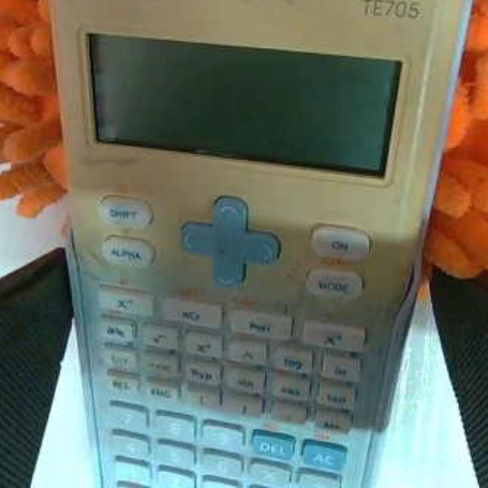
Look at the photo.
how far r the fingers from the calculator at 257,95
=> 5.8 cm.
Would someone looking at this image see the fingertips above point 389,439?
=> Yes.
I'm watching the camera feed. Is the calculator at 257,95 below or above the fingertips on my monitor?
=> Above.
